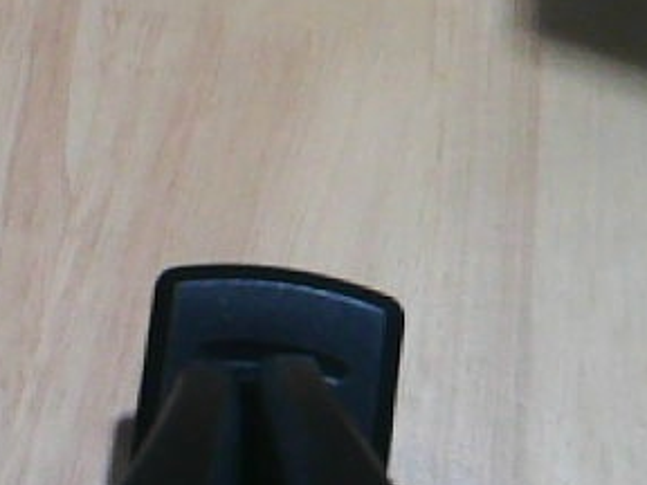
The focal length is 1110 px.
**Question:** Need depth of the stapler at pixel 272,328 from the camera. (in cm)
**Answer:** 13.1 centimetres.

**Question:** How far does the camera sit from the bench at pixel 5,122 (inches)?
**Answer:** 9.2 inches.

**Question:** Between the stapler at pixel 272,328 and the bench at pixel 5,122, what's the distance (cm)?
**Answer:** 12.6 centimetres.

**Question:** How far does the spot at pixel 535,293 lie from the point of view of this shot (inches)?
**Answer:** 9.2 inches.

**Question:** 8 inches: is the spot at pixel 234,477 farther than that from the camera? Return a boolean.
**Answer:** False

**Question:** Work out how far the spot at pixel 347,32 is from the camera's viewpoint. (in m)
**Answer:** 0.253 metres.

